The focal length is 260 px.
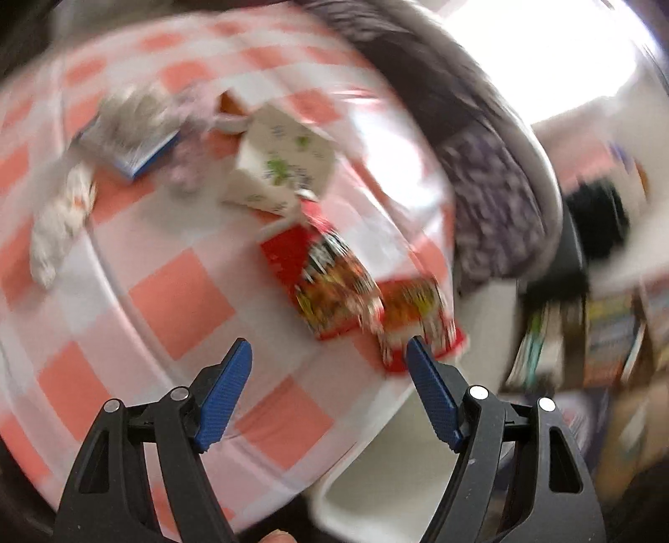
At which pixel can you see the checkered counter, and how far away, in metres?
[180, 301], 0.152 metres

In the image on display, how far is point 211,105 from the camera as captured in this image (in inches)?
7.75

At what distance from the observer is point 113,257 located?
0.132m

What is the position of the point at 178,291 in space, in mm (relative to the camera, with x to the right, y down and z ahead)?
(-102, 10, 153)

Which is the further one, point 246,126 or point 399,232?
point 399,232

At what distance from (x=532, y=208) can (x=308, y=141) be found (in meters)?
0.459

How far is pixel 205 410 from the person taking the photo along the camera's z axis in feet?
0.215

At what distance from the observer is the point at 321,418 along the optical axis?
0.583ft

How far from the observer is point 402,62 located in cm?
34.9

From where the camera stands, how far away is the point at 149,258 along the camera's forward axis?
147 millimetres

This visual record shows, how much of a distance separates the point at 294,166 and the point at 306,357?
148mm

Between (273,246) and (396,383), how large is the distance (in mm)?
163

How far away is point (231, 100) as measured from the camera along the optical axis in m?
0.184

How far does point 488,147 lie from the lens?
0.364 metres

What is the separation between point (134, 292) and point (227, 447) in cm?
12.3

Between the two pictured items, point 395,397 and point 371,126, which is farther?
point 371,126

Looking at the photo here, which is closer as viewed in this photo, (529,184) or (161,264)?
(161,264)

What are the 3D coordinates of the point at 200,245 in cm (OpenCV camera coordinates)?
(-9.3, -2.2, 16.8)
